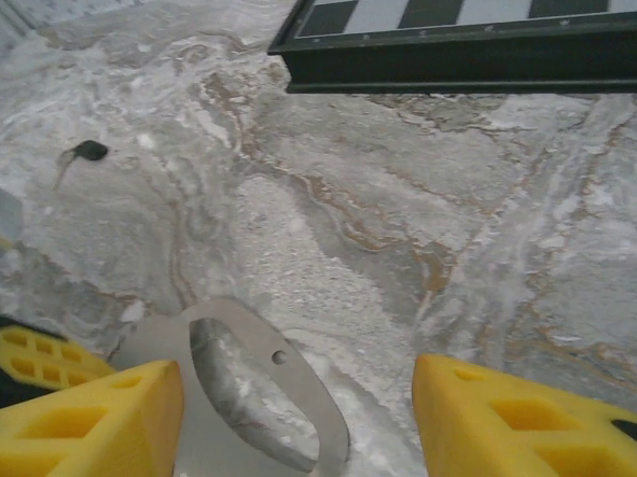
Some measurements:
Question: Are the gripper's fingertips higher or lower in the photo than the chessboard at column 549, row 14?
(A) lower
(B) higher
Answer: (A) lower

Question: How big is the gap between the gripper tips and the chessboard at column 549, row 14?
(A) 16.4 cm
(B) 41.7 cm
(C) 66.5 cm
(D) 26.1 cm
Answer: (D) 26.1 cm

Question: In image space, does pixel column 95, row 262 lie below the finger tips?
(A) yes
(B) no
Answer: (B) no

